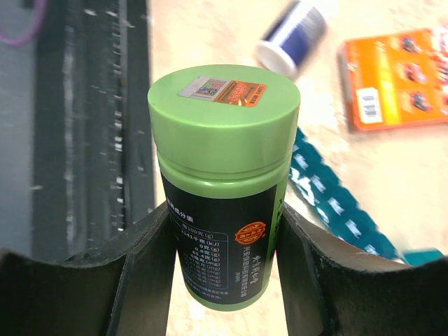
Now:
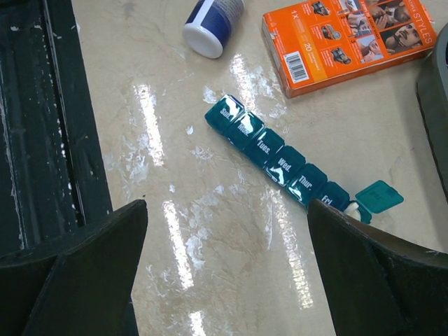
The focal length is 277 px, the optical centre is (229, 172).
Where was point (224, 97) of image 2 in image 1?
hidden
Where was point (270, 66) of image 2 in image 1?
[340, 97]
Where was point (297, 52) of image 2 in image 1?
[373, 89]
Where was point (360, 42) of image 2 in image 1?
[444, 90]
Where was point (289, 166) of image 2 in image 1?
[339, 207]
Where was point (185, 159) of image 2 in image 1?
hidden
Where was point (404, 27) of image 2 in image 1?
out of view
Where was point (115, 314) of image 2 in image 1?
on the gripper
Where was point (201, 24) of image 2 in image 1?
[280, 46]
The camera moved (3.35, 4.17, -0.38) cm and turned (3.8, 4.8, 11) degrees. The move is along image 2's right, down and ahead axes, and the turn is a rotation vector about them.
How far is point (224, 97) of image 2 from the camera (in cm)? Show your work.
Match in image 1: hidden, so can't triangulate
Depth by eye ≈ 30.1 cm
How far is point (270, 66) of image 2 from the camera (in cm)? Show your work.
Match in image 1: (340, 97)
Lens distortion: small
With the camera's turn undone = (340, 97) rotated by (-3.8, -4.8, -11) degrees = (299, 101)
Parallax in y = 101 − 66 = 35 px
Pixels from centre = 101 − 172 = -71 px
Depth = (focal length × move down − pixels from centre × move ahead) ÷ parallax = (277 × 4.17 − (-71) × (-0.38)) ÷ 35 = (1155.09 − 26.98) ÷ 35 = 1128.11 ÷ 35 = 32.2 cm
